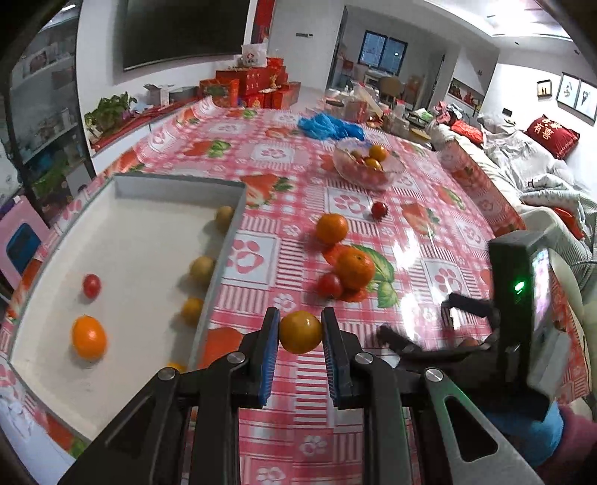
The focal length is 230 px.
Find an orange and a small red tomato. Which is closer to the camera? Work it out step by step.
Orange: at (332, 226), depth ≈ 24.2 cm
Small red tomato: at (328, 285), depth ≈ 20.4 cm
Compare the depths: 20.4 < 24.2
Closer to the camera: small red tomato
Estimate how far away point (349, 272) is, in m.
0.21
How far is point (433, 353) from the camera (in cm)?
13.7
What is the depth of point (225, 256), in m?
0.20
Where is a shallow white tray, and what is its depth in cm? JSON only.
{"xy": [141, 231], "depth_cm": 22.5}
